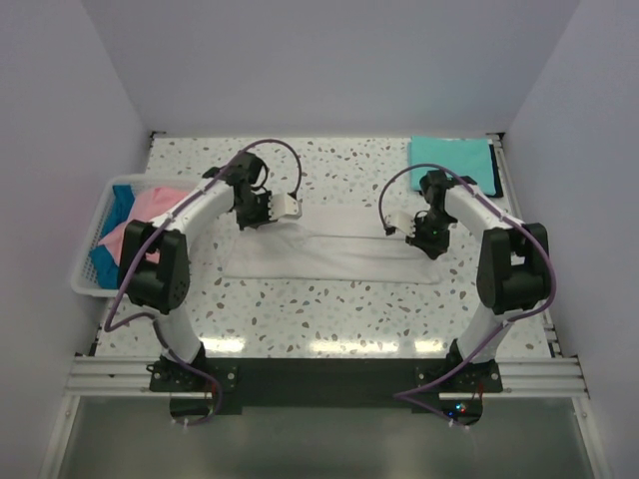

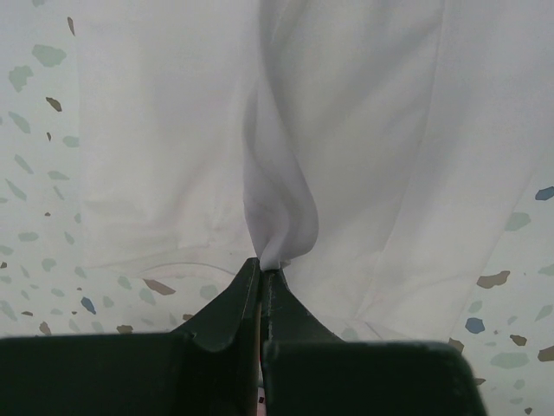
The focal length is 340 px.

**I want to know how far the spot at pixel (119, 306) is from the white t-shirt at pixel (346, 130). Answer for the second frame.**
23.5 cm

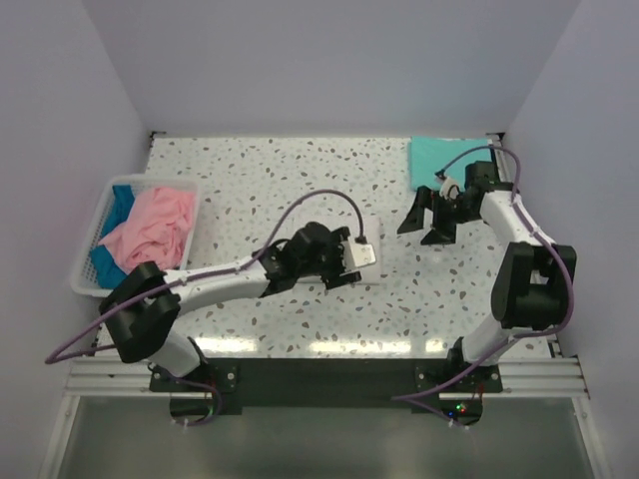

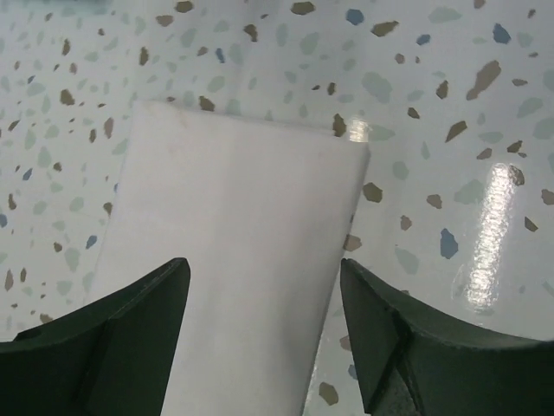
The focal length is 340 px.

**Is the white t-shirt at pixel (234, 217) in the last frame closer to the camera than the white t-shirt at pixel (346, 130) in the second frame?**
no

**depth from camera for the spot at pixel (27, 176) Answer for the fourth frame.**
35.6 cm

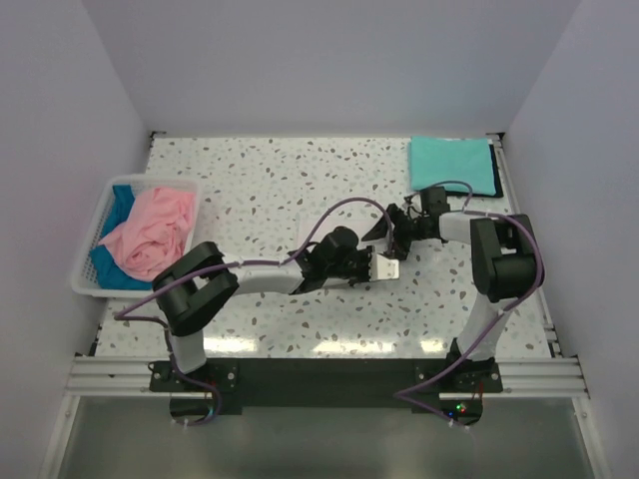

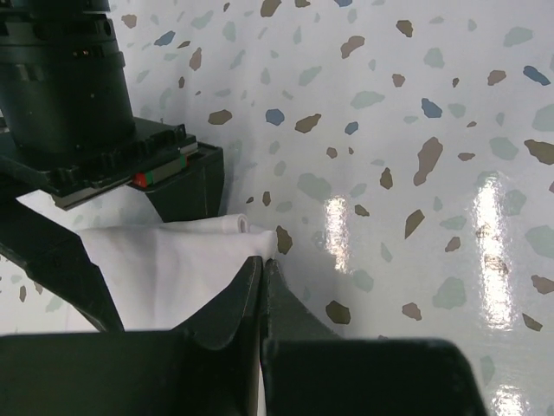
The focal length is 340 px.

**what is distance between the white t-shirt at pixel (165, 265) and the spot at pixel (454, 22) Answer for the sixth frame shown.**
24.4 cm

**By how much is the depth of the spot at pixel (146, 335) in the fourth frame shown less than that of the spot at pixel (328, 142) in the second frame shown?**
8.3 cm

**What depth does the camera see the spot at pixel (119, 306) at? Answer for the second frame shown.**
28.2 cm

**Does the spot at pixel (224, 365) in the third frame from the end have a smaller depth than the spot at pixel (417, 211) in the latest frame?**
no

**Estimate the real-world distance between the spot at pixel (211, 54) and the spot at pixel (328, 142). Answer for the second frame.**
7.5 cm

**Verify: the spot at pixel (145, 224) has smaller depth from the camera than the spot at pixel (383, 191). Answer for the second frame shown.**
no

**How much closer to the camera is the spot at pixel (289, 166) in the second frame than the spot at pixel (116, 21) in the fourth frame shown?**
16.2 cm

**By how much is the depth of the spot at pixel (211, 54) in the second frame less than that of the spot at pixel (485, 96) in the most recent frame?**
2.9 cm

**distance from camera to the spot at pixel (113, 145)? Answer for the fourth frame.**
32.3 cm

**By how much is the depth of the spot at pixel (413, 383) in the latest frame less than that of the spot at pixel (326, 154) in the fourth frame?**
22.6 cm

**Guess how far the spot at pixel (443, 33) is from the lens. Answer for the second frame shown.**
14.9 cm

